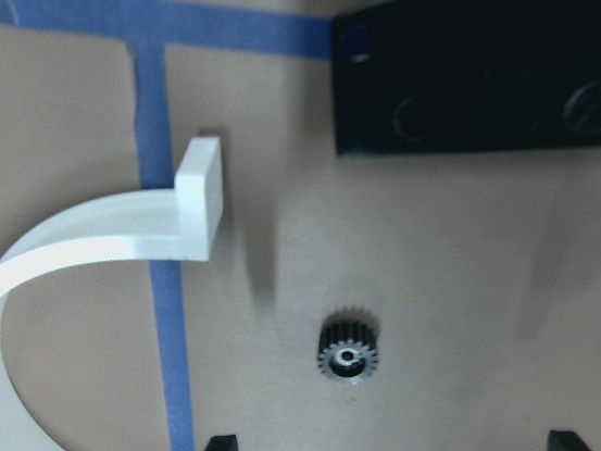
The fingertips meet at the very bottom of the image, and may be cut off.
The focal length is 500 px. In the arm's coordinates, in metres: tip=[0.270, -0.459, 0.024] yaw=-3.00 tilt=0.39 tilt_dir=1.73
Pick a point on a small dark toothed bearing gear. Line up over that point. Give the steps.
Small dark toothed bearing gear: pixel (349, 359)
Going straight down, the gripper lands at: (382, 370)
Offset right in the image: about -0.012 m
Offset up in the image: about 0.013 m
Image right, in the arm's axes = (cos(yaw), sin(yaw)) = (cos(-3.00), sin(-3.00)) = (-0.990, -0.141)
Image up, in the arm's axes = (-sin(yaw), cos(yaw)) = (0.141, -0.990)
Move = offset right * image right + offset up * image up = -0.012 * (-0.990, -0.141) + 0.013 * (0.141, -0.990) = (0.014, -0.011) m
Goal = tip + move = (0.270, -0.459) + (0.014, -0.011) = (0.284, -0.470) m
Distance to move = sqrt(0.014^2 + (-0.011)^2) = 0.018 m
Lined up before moving (within 0.02 m)? 0.018 < 0.02, so yes
